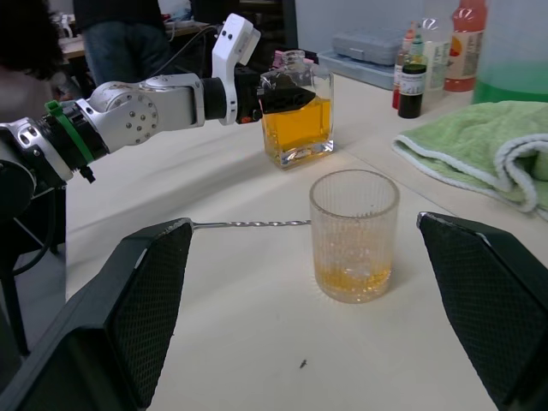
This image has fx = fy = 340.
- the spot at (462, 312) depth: 3.2 in
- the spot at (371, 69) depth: 27.2 in
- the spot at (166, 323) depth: 3.1 in
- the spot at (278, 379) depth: 9.4 in
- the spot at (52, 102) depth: 12.3 in
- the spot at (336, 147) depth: 19.9 in
